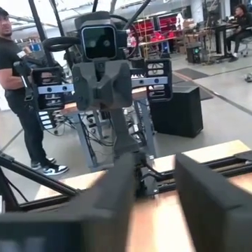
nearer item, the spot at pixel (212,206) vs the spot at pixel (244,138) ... the spot at pixel (212,206)
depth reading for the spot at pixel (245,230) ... 5.0 centimetres
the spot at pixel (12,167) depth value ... 60.1 centimetres
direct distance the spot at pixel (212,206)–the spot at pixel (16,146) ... 374.6 centimetres
